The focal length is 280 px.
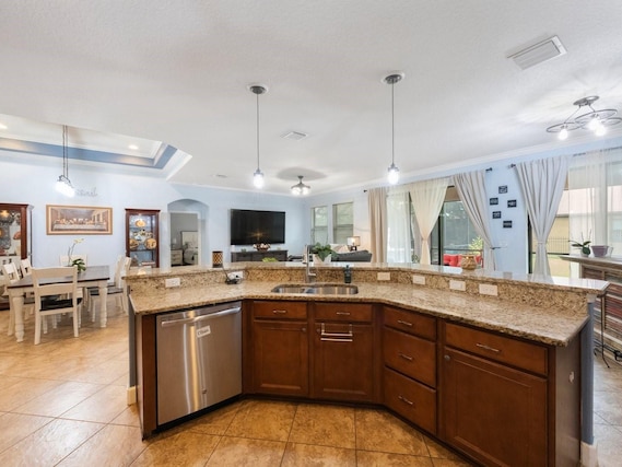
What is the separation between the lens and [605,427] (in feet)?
6.70

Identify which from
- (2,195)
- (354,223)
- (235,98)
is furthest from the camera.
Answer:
(354,223)

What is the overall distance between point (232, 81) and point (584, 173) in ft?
15.3

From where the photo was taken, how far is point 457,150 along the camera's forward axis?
174 inches

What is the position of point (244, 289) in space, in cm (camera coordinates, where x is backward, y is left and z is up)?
(-253, 60, -50)

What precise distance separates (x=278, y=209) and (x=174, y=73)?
644 cm

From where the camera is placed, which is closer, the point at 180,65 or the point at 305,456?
the point at 305,456

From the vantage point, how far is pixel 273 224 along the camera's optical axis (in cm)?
829

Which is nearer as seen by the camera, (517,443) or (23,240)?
(517,443)

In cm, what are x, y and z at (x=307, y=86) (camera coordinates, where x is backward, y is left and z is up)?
(-242, 3, 126)

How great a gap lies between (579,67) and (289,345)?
3127 mm

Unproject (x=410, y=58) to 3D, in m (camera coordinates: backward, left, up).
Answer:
(-2.04, -0.71, 1.26)

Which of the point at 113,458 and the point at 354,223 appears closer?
the point at 113,458

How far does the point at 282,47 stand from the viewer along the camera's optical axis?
1.89 metres

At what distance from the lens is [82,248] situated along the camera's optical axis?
5668mm

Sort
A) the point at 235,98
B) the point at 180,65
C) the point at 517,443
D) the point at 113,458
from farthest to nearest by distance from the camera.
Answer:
the point at 235,98, the point at 180,65, the point at 113,458, the point at 517,443

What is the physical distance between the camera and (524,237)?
4.53m

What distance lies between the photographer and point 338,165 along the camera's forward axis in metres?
5.26

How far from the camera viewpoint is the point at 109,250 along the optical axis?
592cm

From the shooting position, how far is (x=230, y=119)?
10.2ft

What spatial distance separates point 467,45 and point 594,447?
2563mm

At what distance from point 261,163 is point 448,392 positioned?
14.0 ft

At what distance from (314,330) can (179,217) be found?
834 cm
